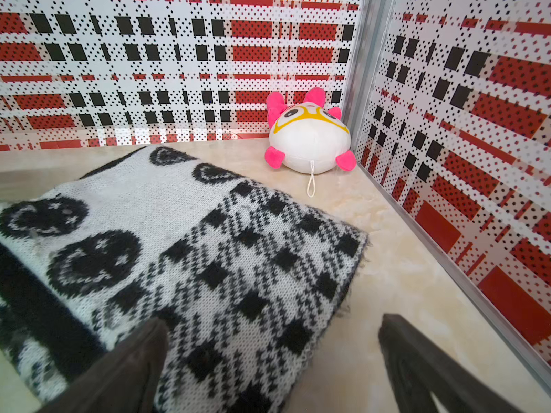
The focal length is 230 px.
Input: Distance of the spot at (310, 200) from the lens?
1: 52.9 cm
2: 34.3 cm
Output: 2
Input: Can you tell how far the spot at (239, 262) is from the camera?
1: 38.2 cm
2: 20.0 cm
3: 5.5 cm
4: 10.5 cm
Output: 2
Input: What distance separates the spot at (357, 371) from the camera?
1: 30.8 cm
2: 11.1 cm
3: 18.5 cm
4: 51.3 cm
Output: 3
